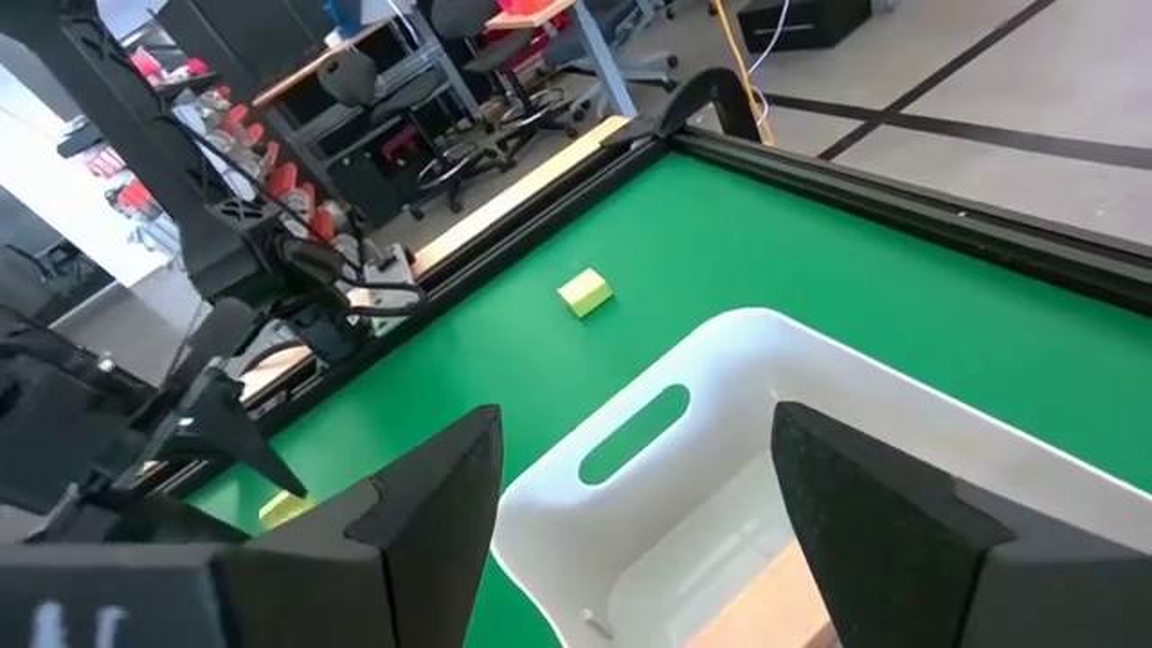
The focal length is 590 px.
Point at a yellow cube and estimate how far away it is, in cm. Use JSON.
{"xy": [582, 294], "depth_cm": 42.2}
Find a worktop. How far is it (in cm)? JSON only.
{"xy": [866, 252], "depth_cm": 34.1}
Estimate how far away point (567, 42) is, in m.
3.007
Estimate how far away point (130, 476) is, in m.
0.290
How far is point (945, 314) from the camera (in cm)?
28.5
